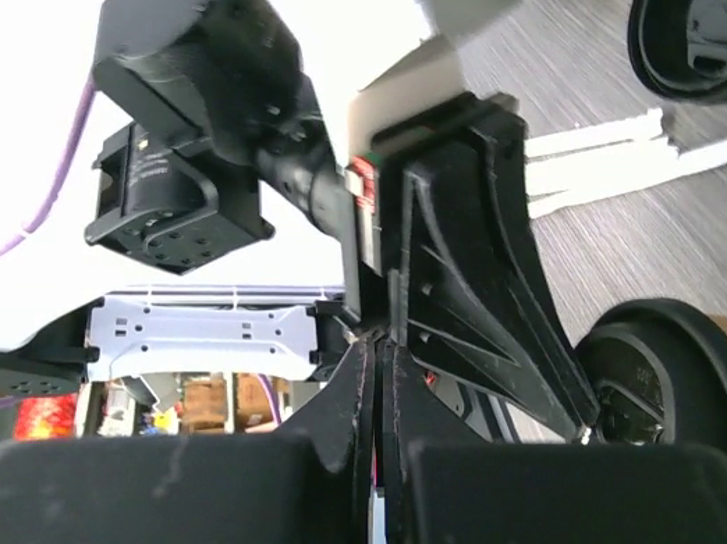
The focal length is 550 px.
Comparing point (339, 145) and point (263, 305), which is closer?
point (339, 145)

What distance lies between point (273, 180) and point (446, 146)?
10.2cm

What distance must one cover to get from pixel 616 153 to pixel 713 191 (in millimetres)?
78

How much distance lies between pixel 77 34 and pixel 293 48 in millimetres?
477

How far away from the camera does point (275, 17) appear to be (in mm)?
207

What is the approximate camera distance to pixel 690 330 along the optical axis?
0.172m

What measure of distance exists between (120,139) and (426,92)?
7.58 inches

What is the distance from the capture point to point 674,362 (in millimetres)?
169

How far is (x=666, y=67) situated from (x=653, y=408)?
18.0 cm

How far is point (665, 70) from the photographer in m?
0.263

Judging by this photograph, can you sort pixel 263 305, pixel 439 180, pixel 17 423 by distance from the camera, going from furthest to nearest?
1. pixel 17 423
2. pixel 263 305
3. pixel 439 180

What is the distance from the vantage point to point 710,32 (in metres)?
0.250

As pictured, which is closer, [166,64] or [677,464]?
[677,464]

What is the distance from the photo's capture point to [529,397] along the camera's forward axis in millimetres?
211

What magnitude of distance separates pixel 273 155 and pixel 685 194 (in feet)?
0.716

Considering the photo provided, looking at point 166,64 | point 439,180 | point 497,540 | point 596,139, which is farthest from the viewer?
point 596,139

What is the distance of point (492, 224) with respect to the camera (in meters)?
0.195

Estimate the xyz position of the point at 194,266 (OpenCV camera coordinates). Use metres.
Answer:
(-0.091, -0.003, 0.300)

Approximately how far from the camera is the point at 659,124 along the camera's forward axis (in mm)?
300

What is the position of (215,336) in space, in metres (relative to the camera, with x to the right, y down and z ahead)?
(-0.130, 0.057, 0.487)

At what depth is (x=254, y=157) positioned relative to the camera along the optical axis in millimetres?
252

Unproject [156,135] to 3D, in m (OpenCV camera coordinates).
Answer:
(-0.088, -0.058, 0.239)

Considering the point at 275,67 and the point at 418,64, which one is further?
the point at 275,67
